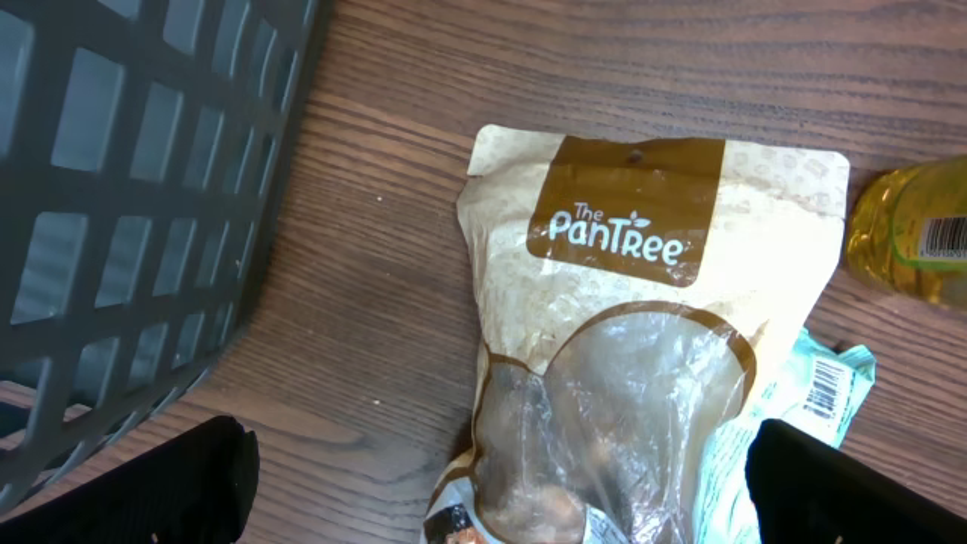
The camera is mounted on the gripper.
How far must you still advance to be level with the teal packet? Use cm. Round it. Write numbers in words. Ten centimetres
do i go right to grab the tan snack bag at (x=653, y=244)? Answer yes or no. Yes
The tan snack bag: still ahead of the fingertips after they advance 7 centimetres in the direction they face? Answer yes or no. Yes
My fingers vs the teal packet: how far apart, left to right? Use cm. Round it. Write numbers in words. Right by fifteen centimetres
